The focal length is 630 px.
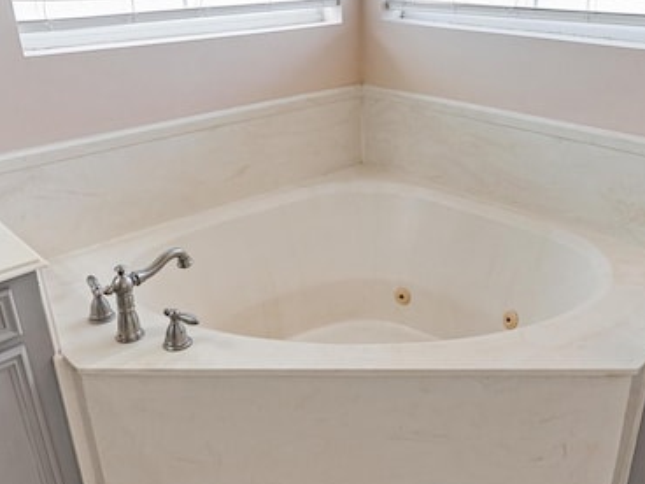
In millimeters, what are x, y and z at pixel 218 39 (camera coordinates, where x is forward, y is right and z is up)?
(2064, -339, 665)

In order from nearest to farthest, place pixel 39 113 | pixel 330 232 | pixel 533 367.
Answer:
pixel 533 367 → pixel 39 113 → pixel 330 232

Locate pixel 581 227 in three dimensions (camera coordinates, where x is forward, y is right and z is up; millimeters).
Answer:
(1970, 827, 48)

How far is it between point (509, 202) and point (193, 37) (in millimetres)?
1186

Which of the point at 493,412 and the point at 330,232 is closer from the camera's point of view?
the point at 493,412

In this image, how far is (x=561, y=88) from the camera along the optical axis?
6.21 ft

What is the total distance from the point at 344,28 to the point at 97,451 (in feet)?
5.42

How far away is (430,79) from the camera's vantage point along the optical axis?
2248 mm

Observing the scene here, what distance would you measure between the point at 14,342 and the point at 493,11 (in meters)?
1.69

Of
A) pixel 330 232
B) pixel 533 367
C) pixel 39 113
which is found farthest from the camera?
pixel 330 232

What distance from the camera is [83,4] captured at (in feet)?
5.99

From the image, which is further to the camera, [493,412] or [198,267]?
[198,267]

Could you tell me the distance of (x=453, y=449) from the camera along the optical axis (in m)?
1.47

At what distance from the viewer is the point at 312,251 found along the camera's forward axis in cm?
234

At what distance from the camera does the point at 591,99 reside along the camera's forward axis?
1.83 meters

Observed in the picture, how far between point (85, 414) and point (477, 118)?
4.89 feet

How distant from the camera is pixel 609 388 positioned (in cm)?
137

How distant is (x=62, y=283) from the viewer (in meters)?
1.78

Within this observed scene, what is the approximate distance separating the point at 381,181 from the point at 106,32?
108cm

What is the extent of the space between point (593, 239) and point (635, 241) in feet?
0.39

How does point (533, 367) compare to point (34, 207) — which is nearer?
point (533, 367)

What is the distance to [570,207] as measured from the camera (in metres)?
1.98

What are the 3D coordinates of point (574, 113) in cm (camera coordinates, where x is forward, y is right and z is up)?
(189, 78, 40)
